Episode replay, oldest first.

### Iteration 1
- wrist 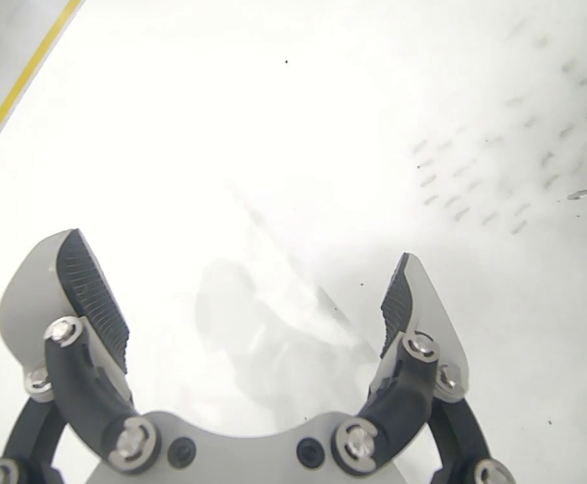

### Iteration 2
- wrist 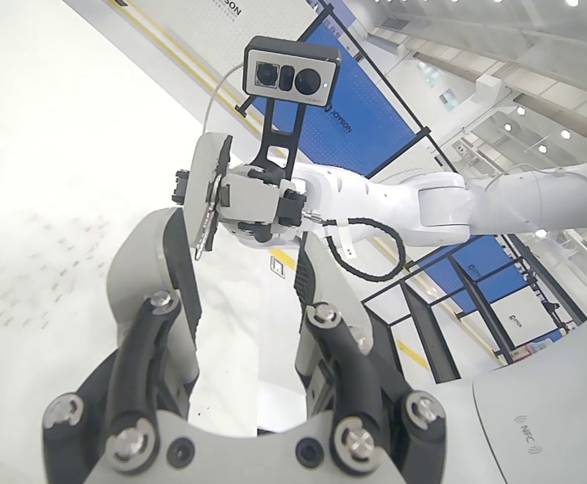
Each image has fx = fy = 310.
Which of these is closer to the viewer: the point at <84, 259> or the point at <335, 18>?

the point at <84, 259>

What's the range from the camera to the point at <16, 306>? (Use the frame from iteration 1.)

2.8 in

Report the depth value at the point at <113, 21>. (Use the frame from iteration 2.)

82.7 in

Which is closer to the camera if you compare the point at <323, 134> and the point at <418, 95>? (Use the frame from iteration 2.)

the point at <323, 134>

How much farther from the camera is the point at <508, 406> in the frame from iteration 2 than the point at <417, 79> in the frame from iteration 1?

8.0 in

